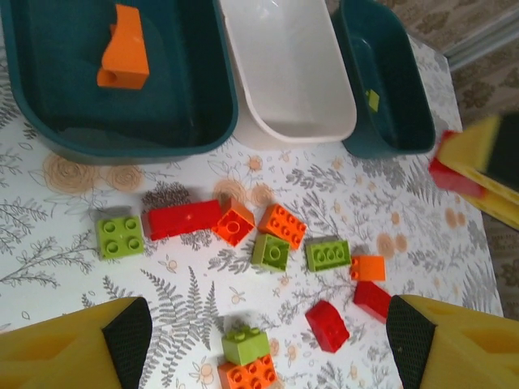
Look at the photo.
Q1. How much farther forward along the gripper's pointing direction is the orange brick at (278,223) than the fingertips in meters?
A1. 0.22 meters in the pointing direction.

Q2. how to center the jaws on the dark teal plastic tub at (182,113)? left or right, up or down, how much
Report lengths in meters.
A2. The move is 0.08 meters to the left and 0.01 meters up.

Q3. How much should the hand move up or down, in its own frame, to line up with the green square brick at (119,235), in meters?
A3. The up/down move of the end effector in its own frame that lines it up with the green square brick at (119,235) is 0.07 meters down.

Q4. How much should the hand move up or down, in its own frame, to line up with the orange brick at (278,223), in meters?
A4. The TCP, moving up or down in the end effector's frame to center on the orange brick at (278,223), needs to go 0.10 meters down.

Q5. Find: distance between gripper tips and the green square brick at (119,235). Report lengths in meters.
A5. 0.20 meters.

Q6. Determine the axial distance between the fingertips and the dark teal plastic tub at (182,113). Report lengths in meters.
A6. 0.26 meters in the pointing direction.

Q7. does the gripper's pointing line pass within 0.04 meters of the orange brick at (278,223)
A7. No

